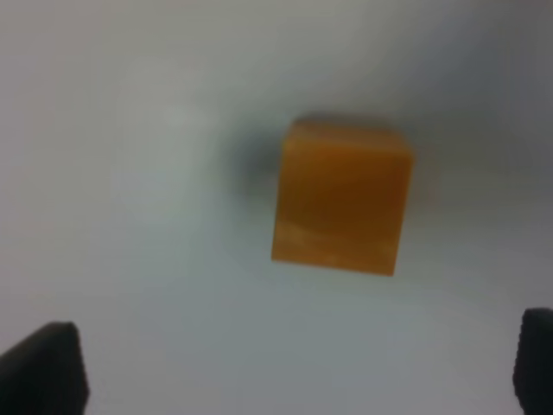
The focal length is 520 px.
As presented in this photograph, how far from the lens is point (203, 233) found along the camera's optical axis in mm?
225

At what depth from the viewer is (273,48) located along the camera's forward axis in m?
0.201

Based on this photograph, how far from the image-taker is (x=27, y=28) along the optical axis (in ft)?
0.692

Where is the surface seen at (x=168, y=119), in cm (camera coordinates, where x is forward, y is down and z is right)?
(21.4, -3.7, -4.3)

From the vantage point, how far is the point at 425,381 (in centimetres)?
23.0

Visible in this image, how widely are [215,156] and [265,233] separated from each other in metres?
0.038

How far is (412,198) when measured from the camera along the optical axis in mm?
209

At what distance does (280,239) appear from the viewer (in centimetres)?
17.6

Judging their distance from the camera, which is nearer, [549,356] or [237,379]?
[549,356]

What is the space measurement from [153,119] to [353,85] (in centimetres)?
8.2

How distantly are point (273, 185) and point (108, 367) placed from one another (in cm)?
12.1

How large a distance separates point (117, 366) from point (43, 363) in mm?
156

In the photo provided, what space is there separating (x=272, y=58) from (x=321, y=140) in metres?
0.050

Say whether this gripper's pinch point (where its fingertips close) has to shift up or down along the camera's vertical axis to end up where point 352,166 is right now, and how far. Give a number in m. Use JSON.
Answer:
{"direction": "up", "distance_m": 0.045}

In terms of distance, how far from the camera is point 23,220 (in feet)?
0.769

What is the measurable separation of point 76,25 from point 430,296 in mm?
181

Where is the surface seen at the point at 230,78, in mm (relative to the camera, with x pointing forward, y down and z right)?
(206, -52, -18)

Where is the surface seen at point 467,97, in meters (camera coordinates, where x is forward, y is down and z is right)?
(0.196, -0.042, 0.072)

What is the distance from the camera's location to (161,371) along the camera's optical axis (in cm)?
24.6

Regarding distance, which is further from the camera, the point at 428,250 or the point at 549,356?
the point at 428,250

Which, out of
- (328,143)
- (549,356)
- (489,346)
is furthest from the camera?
(489,346)

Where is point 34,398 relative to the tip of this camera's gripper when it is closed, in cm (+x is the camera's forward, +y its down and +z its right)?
(-2.1, 0.4, -5.0)

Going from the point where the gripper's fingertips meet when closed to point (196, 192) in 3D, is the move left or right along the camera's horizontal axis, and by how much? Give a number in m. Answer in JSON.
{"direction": "left", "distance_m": 0.038}

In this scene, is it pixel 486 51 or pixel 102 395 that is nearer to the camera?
pixel 486 51

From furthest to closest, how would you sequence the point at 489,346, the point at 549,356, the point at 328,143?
the point at 489,346 > the point at 328,143 > the point at 549,356

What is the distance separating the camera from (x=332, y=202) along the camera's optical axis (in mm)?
171

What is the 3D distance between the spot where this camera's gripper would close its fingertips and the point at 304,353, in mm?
120
